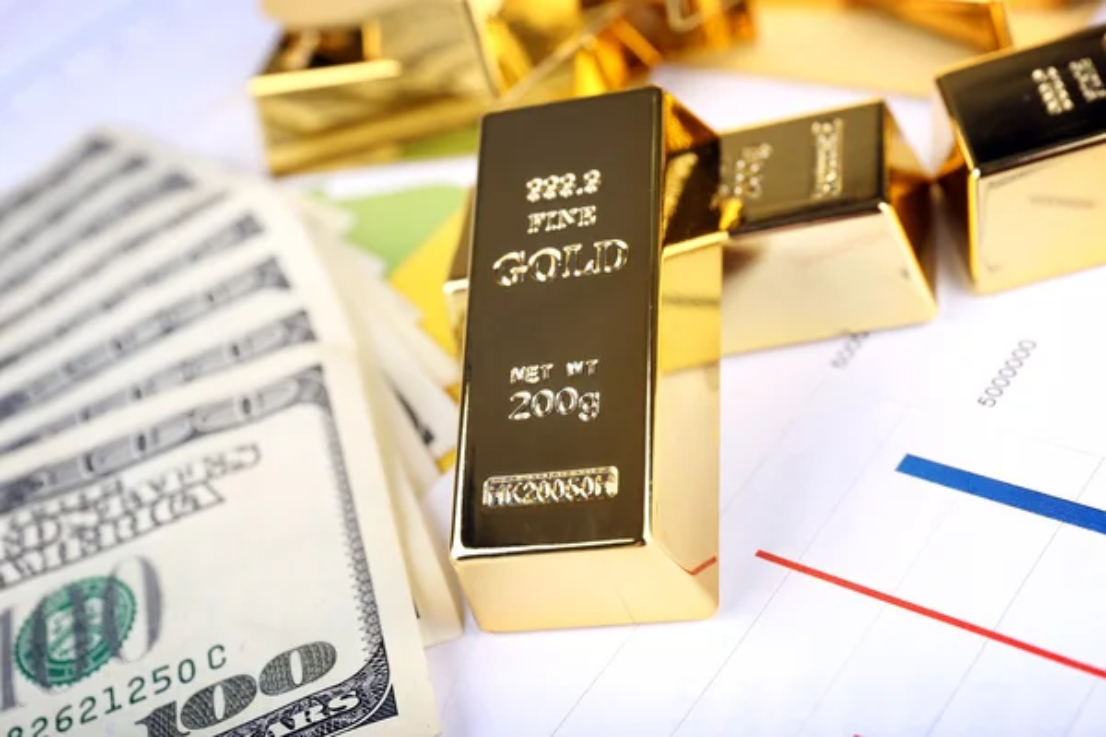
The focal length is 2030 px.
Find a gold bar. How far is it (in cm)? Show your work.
Location: (592, 369)
Edges: (581, 623), (603, 96)
Apparent size = sqrt((603 - 581)^2 + (623 - 96)^2) = 527 px
Real size ≈ 8.0 cm
Distance = focal length * real size / apparent size = 2030 * 8.0 / 527 = 30.8 cm
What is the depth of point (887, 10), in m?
0.376
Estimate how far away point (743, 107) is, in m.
0.400
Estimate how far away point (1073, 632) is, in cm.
28.8
